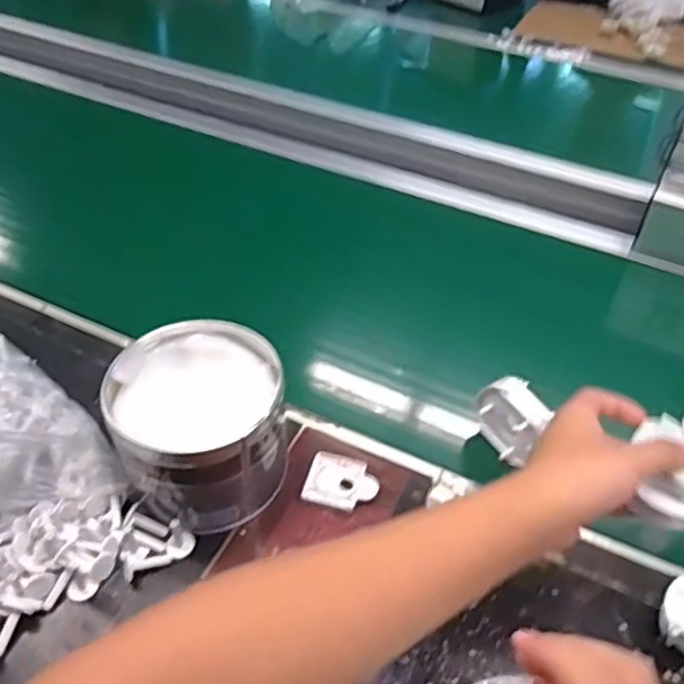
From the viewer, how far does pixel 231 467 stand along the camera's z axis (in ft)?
1.609

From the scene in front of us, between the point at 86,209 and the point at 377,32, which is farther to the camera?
the point at 86,209

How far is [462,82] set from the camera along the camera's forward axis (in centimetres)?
161.5

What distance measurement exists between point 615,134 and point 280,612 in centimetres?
168.1

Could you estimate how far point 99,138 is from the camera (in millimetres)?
1692

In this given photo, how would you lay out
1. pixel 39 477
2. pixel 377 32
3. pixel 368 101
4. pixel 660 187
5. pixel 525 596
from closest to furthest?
pixel 525 596 → pixel 39 477 → pixel 660 187 → pixel 377 32 → pixel 368 101

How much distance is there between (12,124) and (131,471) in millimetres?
1435

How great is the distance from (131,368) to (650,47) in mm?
1188

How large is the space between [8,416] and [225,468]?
0.207 meters

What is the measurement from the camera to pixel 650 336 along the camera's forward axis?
87.9 cm

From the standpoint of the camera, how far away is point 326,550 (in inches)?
13.27

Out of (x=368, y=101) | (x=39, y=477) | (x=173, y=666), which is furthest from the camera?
(x=368, y=101)

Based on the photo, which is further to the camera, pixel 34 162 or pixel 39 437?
pixel 34 162

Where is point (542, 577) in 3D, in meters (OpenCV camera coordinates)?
(0.147, 0.172, 0.496)

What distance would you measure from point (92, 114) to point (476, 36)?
0.894 metres

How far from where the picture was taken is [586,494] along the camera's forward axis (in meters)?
0.390

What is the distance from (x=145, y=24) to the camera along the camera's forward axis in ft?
7.092

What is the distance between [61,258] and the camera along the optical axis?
6.063 feet

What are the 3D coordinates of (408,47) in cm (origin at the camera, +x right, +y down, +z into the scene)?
(15.5, -68.3, 157.5)

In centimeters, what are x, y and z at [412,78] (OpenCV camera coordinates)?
(16.9, -63.6, 163.5)

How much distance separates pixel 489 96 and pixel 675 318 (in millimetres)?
977

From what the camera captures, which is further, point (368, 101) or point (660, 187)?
point (368, 101)

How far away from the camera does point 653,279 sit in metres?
0.816
